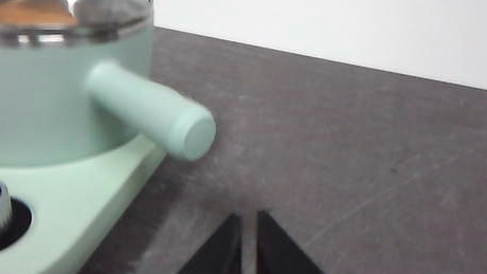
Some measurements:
<question>Does the steamer handle measure less than 7 cm from side to side? (Y/N)</question>
<answer>Y.</answer>
<question>Depth reading at the steamer handle?</question>
<answer>~25.7 cm.</answer>
<question>What's the distance from my viewpoint to the potato?</question>
<answer>~27.2 cm.</answer>
